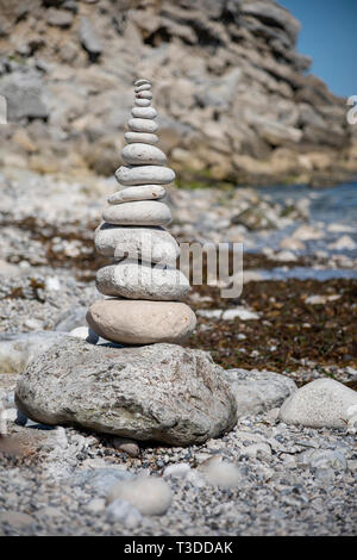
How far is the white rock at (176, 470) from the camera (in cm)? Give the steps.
Edge pixels: (163, 470), (190, 470)
True span ≈ 21.8 cm
Apparent span = 190 − 163 = 27 px
Focal length ≈ 520 px
Depth = focal length × true span / apparent span = 520 × 21.8 / 27 = 419.9 cm
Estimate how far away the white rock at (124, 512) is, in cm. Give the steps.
Edge pixels: (107, 507), (142, 519)
True span ≈ 25.1 cm
Apparent span = √((142 − 107)² + (519 − 507)²) = 37 px
Depth = focal length × true span / apparent span = 520 × 25.1 / 37 = 352.8 cm
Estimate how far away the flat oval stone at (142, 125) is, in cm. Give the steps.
Edge pixels: (128, 124), (157, 126)
True span ≈ 30.8 cm
Apparent span = √((157 − 128)² + (126 − 124)²) = 29 px
Depth = focal length × true span / apparent span = 520 × 30.8 / 29 = 552.3 cm
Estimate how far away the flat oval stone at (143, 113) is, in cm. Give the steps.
Edge pixels: (131, 113), (156, 112)
True span ≈ 26.3 cm
Apparent span = √((156 − 131)² + (113 − 112)²) = 25 px
Depth = focal length × true span / apparent span = 520 × 26.3 / 25 = 547.0 cm
